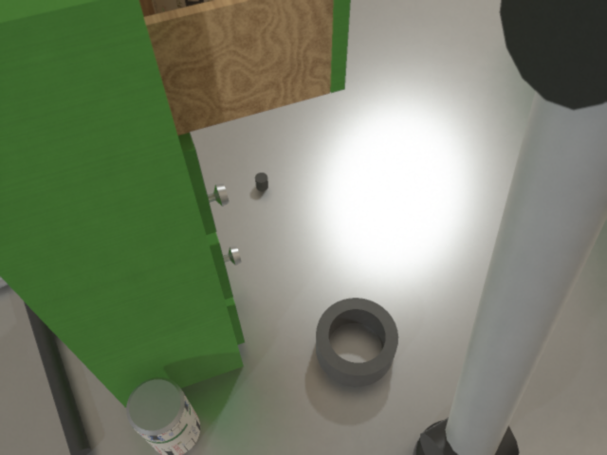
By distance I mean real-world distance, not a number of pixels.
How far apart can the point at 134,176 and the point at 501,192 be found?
0.700 metres

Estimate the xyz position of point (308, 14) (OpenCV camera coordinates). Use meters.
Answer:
(0.004, -0.145, 0.407)

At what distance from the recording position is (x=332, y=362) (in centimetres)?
77.8

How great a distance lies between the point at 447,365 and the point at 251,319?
281 millimetres

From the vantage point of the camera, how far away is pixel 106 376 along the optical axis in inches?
27.53

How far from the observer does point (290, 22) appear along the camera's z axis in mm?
407

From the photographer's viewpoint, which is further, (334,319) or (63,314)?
(334,319)

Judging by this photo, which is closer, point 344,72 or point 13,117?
point 13,117

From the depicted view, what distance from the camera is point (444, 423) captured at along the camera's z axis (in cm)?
66.4

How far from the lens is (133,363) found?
69.5 centimetres

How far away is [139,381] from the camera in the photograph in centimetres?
74.4

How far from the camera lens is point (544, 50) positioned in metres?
0.259

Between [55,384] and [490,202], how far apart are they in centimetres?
69.9

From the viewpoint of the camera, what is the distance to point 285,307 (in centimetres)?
87.3

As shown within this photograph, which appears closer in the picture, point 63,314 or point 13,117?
point 13,117

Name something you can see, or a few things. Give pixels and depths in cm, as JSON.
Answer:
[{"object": "can", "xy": [163, 416], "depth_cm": 67.1}]

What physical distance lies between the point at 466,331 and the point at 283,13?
58.9 centimetres

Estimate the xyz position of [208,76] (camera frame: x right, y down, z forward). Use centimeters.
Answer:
(-6.7, -10.6, 42.0)
